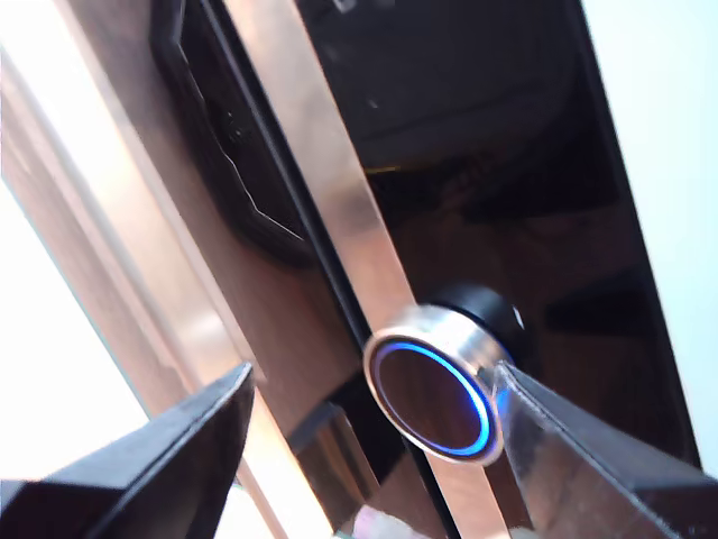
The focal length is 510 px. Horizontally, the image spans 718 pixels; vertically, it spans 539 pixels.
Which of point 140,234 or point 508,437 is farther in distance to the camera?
point 140,234

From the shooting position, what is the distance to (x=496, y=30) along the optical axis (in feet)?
0.350

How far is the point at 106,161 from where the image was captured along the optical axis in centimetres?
16.5

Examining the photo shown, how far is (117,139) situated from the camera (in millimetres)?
165

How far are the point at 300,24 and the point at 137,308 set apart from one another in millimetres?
108

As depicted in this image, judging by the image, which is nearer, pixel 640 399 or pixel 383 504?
pixel 640 399

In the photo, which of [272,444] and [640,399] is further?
[272,444]

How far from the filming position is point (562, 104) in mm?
106

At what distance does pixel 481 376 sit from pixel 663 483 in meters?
0.062

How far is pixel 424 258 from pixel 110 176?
0.105 metres

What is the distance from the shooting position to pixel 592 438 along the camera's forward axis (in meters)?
0.091

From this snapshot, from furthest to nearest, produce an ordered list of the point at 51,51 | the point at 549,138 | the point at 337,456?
the point at 337,456
the point at 51,51
the point at 549,138

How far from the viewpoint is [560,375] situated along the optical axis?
0.463ft

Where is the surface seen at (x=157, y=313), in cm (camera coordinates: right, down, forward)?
(-7.1, 1.5, 17.6)

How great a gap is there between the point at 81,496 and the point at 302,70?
0.381ft

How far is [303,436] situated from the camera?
0.688 ft

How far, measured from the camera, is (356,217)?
0.157 m

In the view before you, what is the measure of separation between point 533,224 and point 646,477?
0.062m

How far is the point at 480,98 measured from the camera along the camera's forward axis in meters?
0.115

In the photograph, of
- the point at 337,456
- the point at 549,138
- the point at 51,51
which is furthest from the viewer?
the point at 337,456

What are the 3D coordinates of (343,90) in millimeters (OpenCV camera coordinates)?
(-6, -48, 137)

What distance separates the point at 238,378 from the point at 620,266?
91mm

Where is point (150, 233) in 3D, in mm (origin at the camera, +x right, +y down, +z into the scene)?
(-73, -12, 173)
